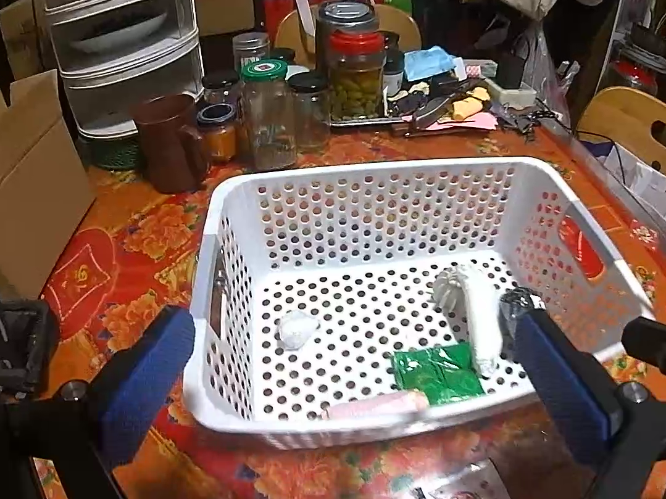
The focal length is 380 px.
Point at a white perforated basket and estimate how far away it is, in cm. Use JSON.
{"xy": [365, 186], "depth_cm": 33.6}
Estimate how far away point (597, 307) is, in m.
0.254
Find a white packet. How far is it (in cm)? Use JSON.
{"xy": [473, 319], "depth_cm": 30.1}
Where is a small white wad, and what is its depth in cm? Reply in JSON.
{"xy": [295, 331], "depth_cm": 30.8}
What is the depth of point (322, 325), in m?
0.330
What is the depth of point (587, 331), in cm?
26.1
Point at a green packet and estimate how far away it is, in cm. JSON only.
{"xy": [436, 371], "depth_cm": 28.6}
